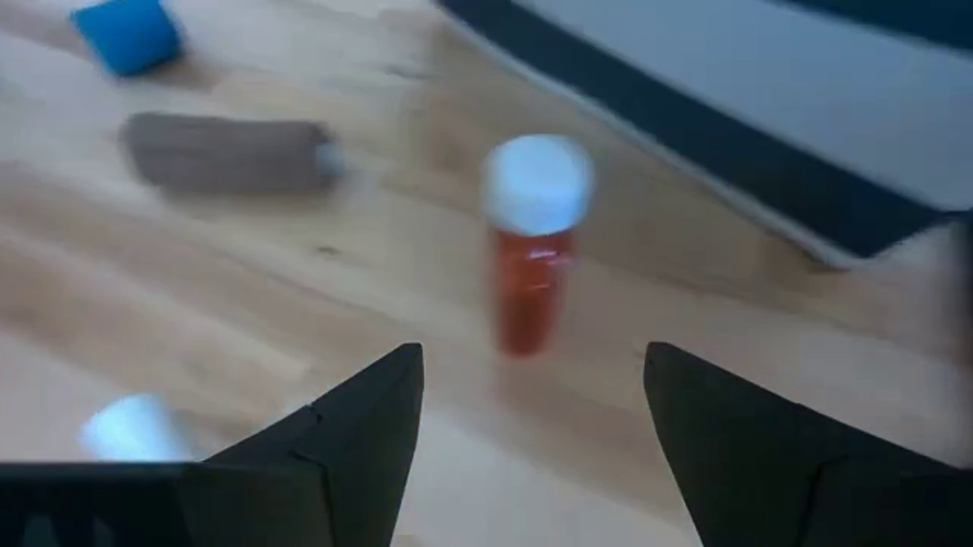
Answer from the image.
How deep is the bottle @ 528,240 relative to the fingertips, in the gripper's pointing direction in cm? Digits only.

6.2

